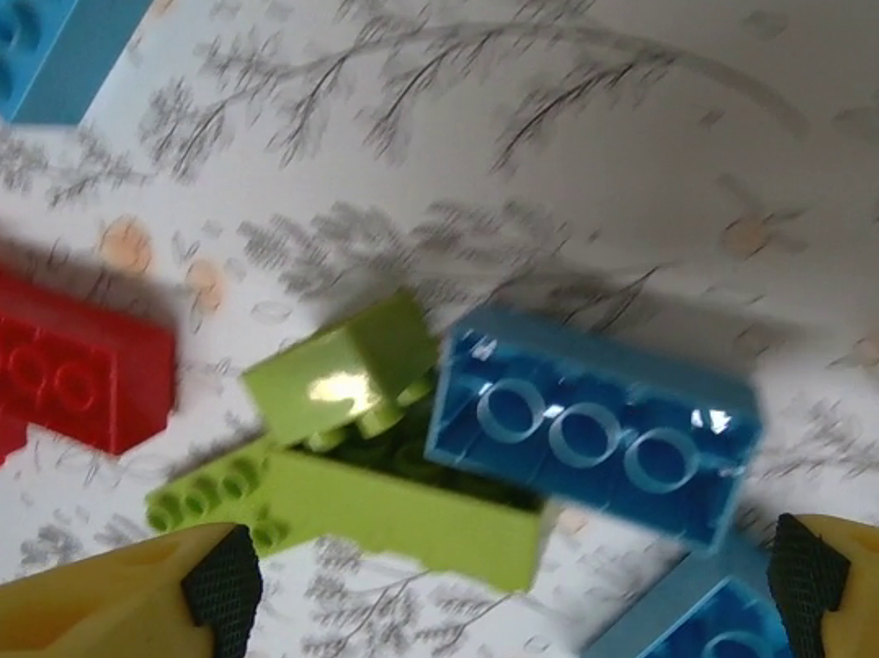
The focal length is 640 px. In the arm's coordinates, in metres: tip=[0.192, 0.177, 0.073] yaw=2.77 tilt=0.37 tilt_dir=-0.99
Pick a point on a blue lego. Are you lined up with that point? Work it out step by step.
Blue lego: at (557, 410)
Where the gripper would land: (571, 433)
Offset right in the image ≈ -0.003 m
Offset up in the image ≈ 0.004 m
Image right, in the arm's axes = (cos(yaw), sin(yaw)) = (cos(2.77), sin(2.77)) = (-0.932, 0.363)
Image up, in the arm's axes = (-sin(yaw), cos(yaw)) = (-0.363, -0.932)
Move = offset right × image right + offset up × image up = -0.003 × (-0.932, 0.363) + 0.004 × (-0.363, -0.932) = (0.001, -0.005) m
Target = tip + move = (0.192, 0.177) + (0.001, -0.005) = (0.193, 0.172) m
Distance to move = √(0.001² + (-0.005)²) = 0.005 m
Lined up (within 0.02 m)? 0.005 < 0.02, so yes
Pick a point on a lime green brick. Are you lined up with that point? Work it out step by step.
Lime green brick: at (361, 369)
Where the gripper would land: (571, 433)
Offset right in the image ≈ -0.043 m
Offset up in the image ≈ 0.013 m
Image right, in the arm's axes = (cos(yaw), sin(yaw)) = (cos(2.77), sin(2.77)) = (-0.932, 0.363)
Image up, in the arm's axes = (-sin(yaw), cos(yaw)) = (-0.363, -0.932)
Move = offset right × image right + offset up × image up = -0.043 × (-0.932, 0.363) + 0.013 × (-0.363, -0.932) = (0.035, -0.028) m
Target = tip + move = (0.192, 0.177) + (0.035, -0.028) = (0.227, 0.149) m
Distance to move = √(0.035² + (-0.028)²) = 0.045 m
Lined up (within 0.02 m)? 0.045 ≥ 0.02, so no
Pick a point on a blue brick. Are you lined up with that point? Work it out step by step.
Blue brick: at (703, 635)
Where the gripper would land: (571, 433)
Offset right in the image ≈ 0.028 m
Offset up in the image ≈ -0.048 m
Image right, in the arm's axes = (cos(yaw), sin(yaw)) = (cos(2.77), sin(2.77)) = (-0.932, 0.363)
Image up, in the arm's axes = (-sin(yaw), cos(yaw)) = (-0.363, -0.932)
Move = offset right × image right + offset up × image up = 0.028 × (-0.932, 0.363) + (-0.048) × (-0.363, -0.932) = (-0.009, 0.055) m
Target = tip + move = (0.192, 0.177) + (-0.009, 0.055) = (0.183, 0.232) m
Distance to move = √((-0.009)² + 0.055²) = 0.056 m
Lined up (within 0.02 m)? 0.056 ≥ 0.02, so no
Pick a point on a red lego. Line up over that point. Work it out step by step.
Red lego: at (79, 369)
Where the gripper would land: (571, 433)
Offset right in the image ≈ -0.130 m
Offset up in the image ≈ 0.004 m
Image right, in the arm's axes = (cos(yaw), sin(yaw)) = (cos(2.77), sin(2.77)) = (-0.932, 0.363)
Image up, in the arm's axes = (-sin(yaw), cos(yaw)) = (-0.363, -0.932)
Move = offset right × image right + offset up × image up = -0.130 × (-0.932, 0.363) + 0.004 × (-0.363, -0.932) = (0.120, -0.051) m
Target = tip + move = (0.192, 0.177) + (0.120, -0.051) = (0.312, 0.126) m
Distance to move = √(0.120² + (-0.051)²) = 0.130 m
Lined up to begin with (within 0.02 m)? 0.130 ≥ 0.02, so no
